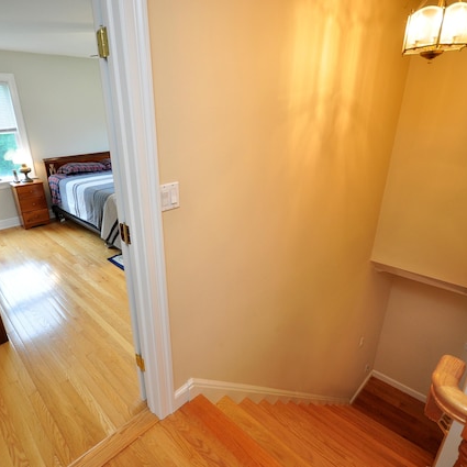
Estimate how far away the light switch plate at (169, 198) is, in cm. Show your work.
Opposite edges: (169, 182), (169, 210)
Actual size ≈ 10.9 cm
Size in pixels = 210 − 182 = 28 px
Focal length ≈ 300 px
Distance = focal length × actual size / size in pixels = 300 × 10.9 / 28 = 116.8 cm
